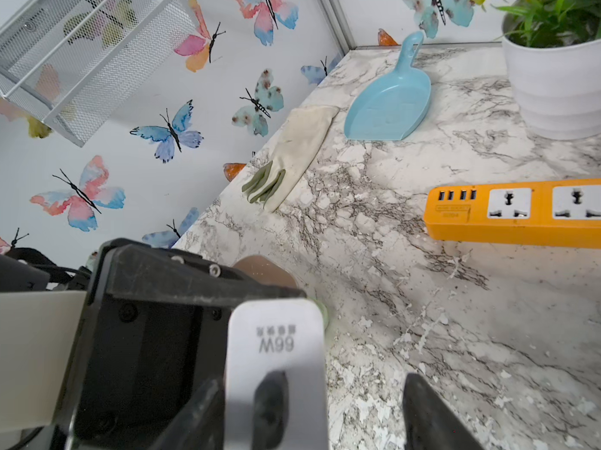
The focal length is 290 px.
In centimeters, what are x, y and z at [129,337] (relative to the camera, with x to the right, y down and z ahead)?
(-6.7, 4.1, 11.4)

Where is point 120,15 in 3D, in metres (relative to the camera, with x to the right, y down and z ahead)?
(-0.309, -0.336, 0.505)

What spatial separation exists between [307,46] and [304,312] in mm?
765

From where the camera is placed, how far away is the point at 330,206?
1.480 ft

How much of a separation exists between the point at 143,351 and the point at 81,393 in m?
0.022

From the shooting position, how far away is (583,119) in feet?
0.898

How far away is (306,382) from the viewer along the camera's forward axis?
7.3 centimetres

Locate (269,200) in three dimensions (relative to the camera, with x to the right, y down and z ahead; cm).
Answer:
(-5.7, -4.3, 53.9)

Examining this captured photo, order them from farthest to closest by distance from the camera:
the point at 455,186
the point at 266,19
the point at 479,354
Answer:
the point at 266,19
the point at 455,186
the point at 479,354

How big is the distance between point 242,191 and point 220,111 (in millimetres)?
227

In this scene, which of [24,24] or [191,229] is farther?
[191,229]

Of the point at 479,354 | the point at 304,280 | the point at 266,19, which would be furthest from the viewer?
the point at 266,19

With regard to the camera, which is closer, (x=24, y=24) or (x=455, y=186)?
(x=455, y=186)

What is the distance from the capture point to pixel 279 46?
682 millimetres

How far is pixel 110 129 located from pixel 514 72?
26.07 inches

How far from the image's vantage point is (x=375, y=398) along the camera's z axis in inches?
10.82

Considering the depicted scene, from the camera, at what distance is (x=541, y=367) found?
0.223m

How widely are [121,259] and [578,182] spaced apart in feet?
1.143

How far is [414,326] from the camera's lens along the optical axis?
0.291 metres

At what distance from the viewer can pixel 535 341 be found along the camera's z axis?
23.4cm

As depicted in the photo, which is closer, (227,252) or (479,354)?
(479,354)

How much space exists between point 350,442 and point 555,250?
0.251m

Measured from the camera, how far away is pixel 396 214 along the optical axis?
0.376 metres
